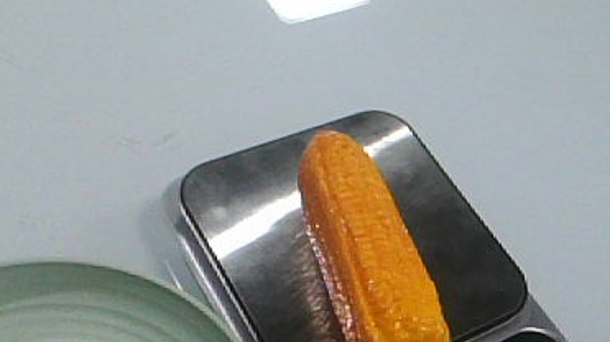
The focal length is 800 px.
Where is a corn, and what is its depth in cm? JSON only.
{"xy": [378, 281], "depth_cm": 33.8}
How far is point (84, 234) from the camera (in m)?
0.42
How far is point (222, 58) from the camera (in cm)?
51.1
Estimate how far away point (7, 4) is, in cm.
50.8
